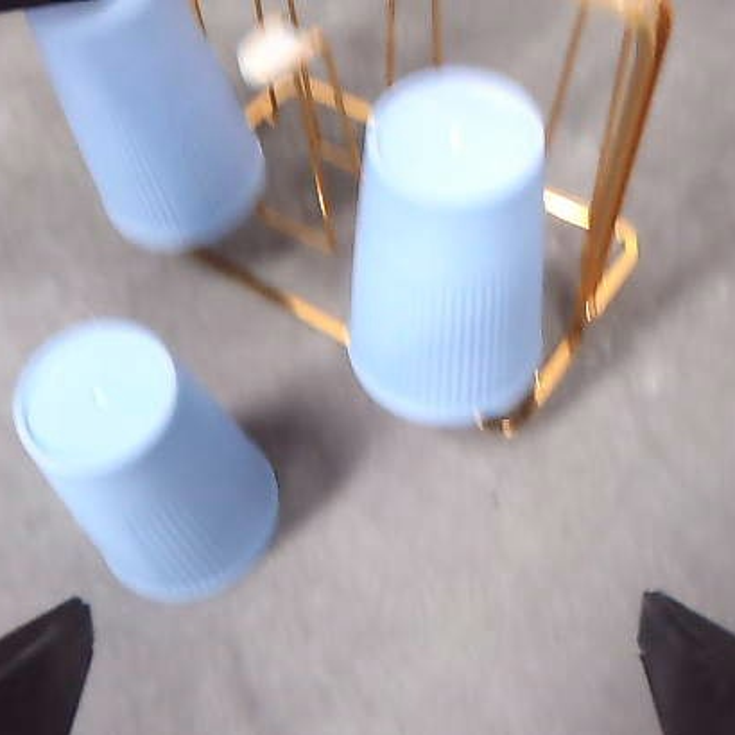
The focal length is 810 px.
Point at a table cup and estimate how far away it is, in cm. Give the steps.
Position in the image: (144, 458)
Opposite edges: (71, 511), (219, 405)
Apparent size = √((219 − 71)² + (511 − 405)²) = 182 px
Physical size ≈ 6.5 cm
Depth = focal length × physical size ÷ apparent size = 810 × 6.5 ÷ 182 = 28.9 cm
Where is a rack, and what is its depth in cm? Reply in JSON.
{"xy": [612, 216], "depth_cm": 30.9}
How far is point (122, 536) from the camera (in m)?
0.301
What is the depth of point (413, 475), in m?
0.366
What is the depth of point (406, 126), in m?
0.226
